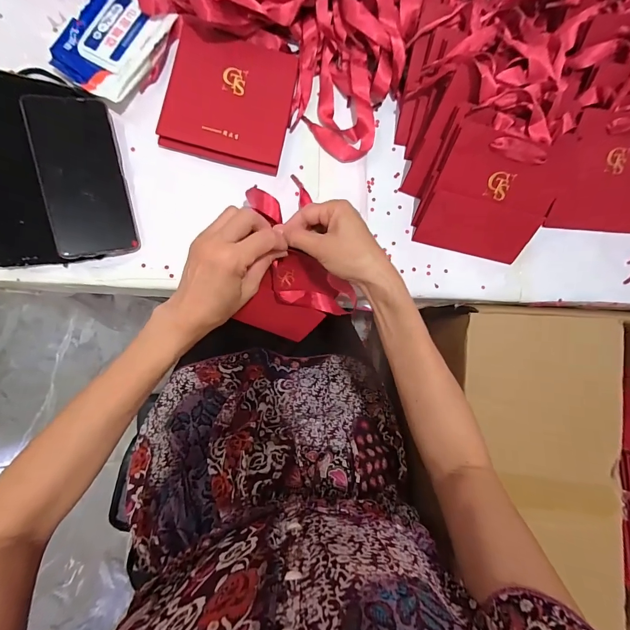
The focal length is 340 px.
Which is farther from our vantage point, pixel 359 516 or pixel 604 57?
pixel 604 57

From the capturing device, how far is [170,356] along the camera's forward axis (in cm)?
31.3

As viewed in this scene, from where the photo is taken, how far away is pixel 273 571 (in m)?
0.254

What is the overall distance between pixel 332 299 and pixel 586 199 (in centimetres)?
36.4

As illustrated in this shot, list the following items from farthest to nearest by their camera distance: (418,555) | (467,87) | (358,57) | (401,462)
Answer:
(401,462), (358,57), (467,87), (418,555)

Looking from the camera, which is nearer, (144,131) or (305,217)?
(305,217)

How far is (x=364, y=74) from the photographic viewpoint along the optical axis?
1.370ft

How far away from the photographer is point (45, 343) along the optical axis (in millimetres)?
1146

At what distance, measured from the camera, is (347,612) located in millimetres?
221

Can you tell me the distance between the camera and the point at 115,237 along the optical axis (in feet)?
1.247

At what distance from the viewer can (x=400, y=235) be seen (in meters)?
0.441

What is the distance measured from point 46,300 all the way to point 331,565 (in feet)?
4.088

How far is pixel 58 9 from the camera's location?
394mm

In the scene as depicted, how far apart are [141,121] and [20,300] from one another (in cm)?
103.6

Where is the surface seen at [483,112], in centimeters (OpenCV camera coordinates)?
(18.0, -21.6, 36.7)

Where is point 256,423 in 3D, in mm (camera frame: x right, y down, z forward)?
(-77, 142, 451)

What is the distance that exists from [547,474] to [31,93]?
79.3 cm

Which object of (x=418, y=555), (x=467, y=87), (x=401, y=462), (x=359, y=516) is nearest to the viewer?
(x=418, y=555)

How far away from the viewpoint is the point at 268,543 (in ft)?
0.926

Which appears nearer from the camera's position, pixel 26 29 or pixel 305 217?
pixel 305 217

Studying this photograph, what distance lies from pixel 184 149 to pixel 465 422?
0.434 m

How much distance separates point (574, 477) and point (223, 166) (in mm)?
618

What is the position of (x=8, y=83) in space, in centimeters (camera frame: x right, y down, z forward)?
(-30.4, -23.0, 34.1)
